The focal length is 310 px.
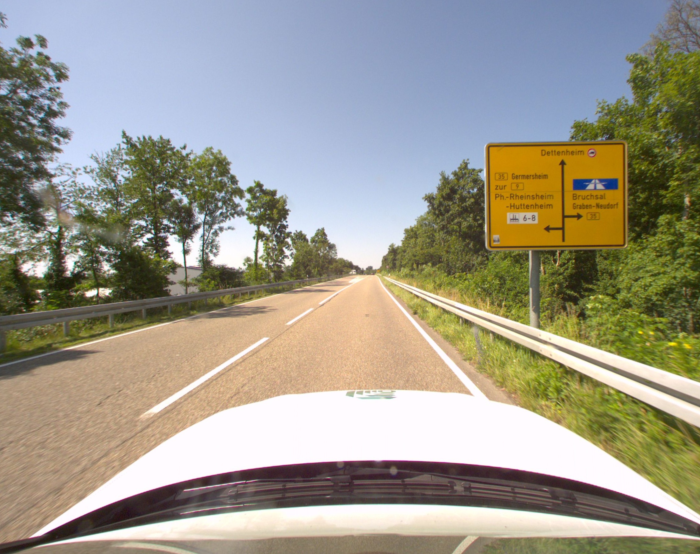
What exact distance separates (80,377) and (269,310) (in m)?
8.26

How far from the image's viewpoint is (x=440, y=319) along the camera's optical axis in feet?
28.5

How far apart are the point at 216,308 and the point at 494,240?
39.2 feet

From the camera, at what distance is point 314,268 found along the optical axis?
7982 centimetres

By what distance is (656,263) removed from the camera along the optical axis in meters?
8.79

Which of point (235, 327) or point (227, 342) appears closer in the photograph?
point (227, 342)

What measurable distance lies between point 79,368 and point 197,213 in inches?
950

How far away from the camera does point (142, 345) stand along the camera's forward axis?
7158 millimetres

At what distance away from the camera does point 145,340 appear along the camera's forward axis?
765 centimetres

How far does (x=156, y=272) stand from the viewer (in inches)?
671

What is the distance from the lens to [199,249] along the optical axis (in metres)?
25.1

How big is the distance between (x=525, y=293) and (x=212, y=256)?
74.5 ft

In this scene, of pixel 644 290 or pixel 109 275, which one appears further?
pixel 109 275

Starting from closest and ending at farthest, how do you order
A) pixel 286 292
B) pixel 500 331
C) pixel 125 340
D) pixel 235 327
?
pixel 500 331, pixel 125 340, pixel 235 327, pixel 286 292

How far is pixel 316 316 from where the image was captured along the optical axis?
11046 mm

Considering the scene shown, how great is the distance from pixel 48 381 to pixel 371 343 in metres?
5.29

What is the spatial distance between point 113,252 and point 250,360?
19.5 metres

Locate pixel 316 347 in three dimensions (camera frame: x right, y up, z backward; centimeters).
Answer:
(-67, -144, -647)

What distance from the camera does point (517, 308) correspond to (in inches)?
398

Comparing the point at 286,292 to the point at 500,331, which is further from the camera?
the point at 286,292

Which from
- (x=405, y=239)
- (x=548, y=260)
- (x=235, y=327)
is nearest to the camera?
(x=235, y=327)

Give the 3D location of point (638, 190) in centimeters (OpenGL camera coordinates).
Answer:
(1405, 413, -1412)

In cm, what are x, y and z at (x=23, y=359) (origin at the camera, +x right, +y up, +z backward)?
(-616, -154, -622)
